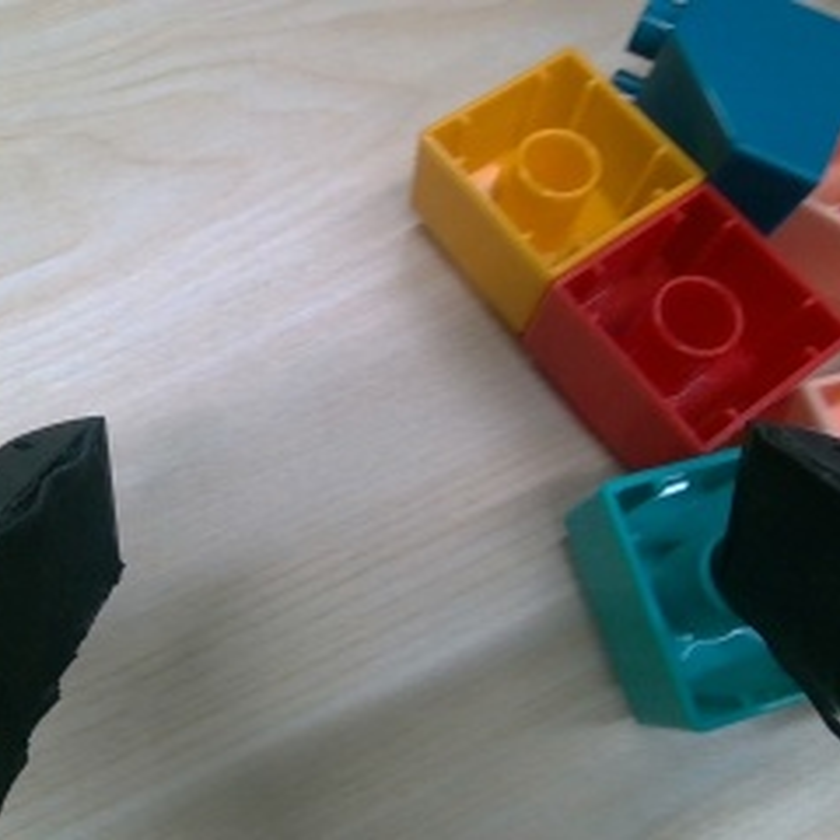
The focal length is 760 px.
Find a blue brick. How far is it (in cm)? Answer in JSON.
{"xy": [761, 89], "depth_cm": 11.2}
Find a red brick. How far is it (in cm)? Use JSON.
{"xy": [687, 344], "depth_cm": 11.6}
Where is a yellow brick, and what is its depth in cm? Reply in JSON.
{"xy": [551, 173], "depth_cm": 12.4}
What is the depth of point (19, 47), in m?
0.15
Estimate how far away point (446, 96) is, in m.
0.15
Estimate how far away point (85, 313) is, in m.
0.13
